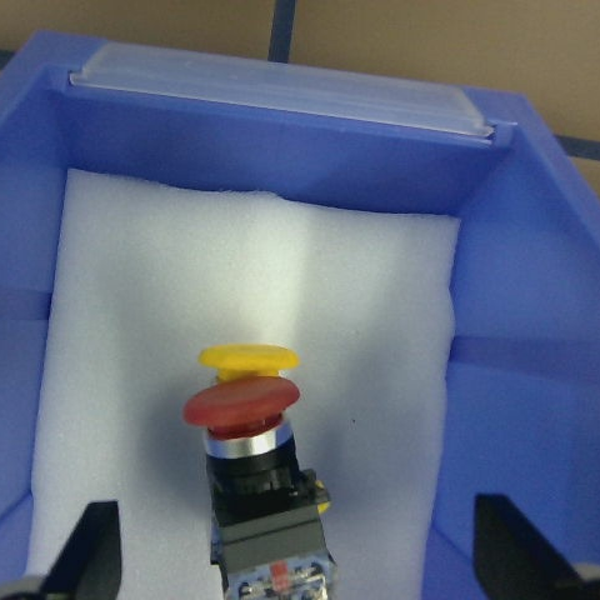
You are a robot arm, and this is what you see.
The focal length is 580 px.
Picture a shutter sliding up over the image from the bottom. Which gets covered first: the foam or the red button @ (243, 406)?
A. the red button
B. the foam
A
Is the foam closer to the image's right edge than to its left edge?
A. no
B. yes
A
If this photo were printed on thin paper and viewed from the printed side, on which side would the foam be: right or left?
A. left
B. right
A
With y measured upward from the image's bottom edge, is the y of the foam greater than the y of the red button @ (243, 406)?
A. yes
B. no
A
